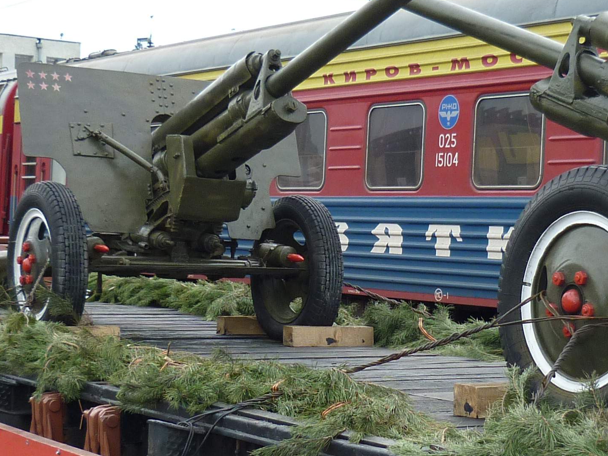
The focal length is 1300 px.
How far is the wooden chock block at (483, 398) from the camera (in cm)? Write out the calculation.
Edge pixels: (454, 391), (506, 391)
Actual span ≈ 15.7 cm
Span in the image = 506 - 454 = 52 px
Distance = focal length × actual span / span in the image = 1300 × 15.7 / 52 = 392.5 cm
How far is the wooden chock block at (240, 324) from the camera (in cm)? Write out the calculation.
Edge pixels: (216, 331), (266, 332)
Actual span ≈ 26.4 cm
Span in the image = √((266 - 216)² + (332 - 331)²) = 50 px
Distance = focal length × actual span / span in the image = 1300 × 26.4 / 50 = 686.4 cm
